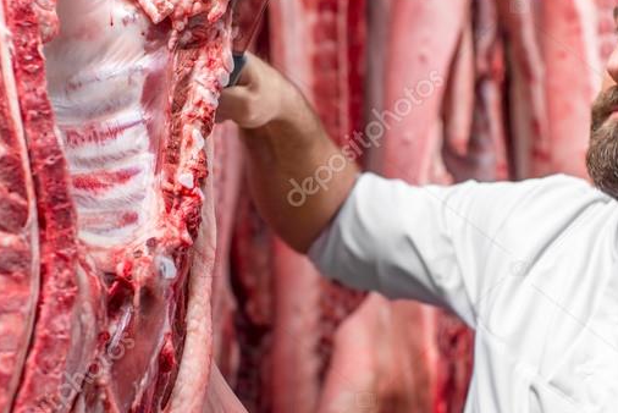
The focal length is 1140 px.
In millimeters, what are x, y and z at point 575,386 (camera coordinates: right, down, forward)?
(316, 213, 1354)

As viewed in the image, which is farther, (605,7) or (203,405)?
(605,7)

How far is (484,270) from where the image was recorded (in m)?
1.56

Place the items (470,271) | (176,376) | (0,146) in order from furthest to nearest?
1. (470,271)
2. (176,376)
3. (0,146)

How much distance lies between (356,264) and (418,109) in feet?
0.91

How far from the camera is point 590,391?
4.41 feet

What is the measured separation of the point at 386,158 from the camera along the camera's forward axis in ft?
5.72

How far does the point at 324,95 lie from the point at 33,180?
96cm

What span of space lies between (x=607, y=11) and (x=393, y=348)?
23.3 inches

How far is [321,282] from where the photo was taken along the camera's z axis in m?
1.72

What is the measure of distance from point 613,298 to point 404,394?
0.39 m

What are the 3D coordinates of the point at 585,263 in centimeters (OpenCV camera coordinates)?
(36, 7, 149)

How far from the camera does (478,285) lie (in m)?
1.55

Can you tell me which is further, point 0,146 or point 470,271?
point 470,271

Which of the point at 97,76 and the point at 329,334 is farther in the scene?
the point at 329,334

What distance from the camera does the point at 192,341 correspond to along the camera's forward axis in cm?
92

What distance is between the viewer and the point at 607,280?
1440 mm

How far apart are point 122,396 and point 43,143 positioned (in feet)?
0.67

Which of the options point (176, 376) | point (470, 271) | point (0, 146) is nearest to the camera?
point (0, 146)

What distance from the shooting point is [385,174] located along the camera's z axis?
68.7 inches

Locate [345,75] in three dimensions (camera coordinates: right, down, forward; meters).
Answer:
(0.05, -0.20, 1.72)

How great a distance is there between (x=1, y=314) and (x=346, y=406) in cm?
96

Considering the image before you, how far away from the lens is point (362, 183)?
5.18 feet
